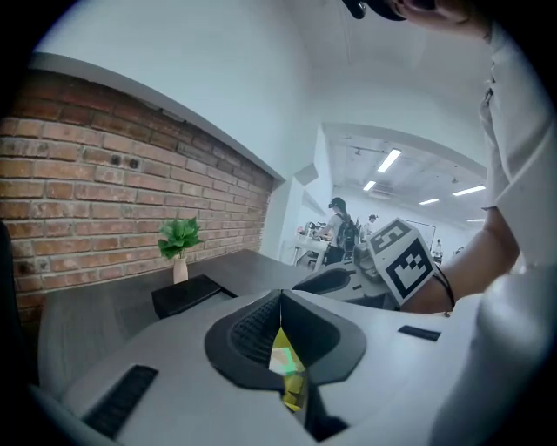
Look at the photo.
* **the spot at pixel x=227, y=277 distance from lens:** 61.3 cm
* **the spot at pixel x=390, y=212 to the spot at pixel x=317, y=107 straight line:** 443.0 cm
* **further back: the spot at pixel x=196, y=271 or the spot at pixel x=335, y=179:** the spot at pixel x=335, y=179
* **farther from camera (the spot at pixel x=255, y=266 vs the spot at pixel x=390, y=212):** the spot at pixel x=390, y=212
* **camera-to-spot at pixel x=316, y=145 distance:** 108.6 cm
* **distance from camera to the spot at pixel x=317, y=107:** 113.1 cm
